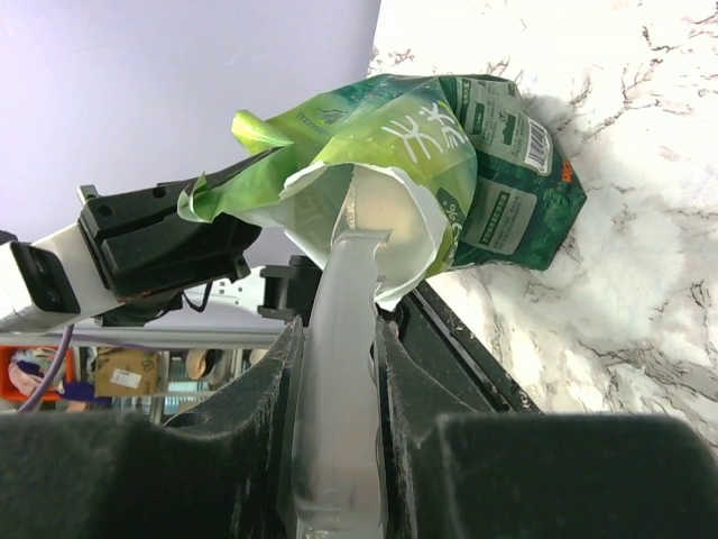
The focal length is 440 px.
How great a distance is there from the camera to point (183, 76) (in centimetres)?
67.8

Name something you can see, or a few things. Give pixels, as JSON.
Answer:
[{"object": "clear plastic scoop", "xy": [337, 303]}]

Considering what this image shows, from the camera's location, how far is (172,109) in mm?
693

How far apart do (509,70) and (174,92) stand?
53.5 centimetres

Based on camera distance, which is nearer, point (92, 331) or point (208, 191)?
point (208, 191)

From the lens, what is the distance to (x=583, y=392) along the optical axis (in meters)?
0.277

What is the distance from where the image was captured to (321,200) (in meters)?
0.250

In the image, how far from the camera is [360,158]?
0.213 m

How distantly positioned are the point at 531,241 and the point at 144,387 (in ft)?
8.102

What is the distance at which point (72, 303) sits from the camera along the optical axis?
24.9cm

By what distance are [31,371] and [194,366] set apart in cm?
73.1

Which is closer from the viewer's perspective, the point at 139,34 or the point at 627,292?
the point at 627,292

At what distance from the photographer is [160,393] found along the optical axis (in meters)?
2.382

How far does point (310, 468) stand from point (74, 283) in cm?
22.8

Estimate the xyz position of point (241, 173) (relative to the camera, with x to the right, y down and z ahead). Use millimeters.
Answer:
(-72, -59, 262)

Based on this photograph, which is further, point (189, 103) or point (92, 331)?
point (92, 331)

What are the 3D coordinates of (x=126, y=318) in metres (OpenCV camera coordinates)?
(-0.190, 0.037, 0.352)

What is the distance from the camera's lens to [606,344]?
0.264 m
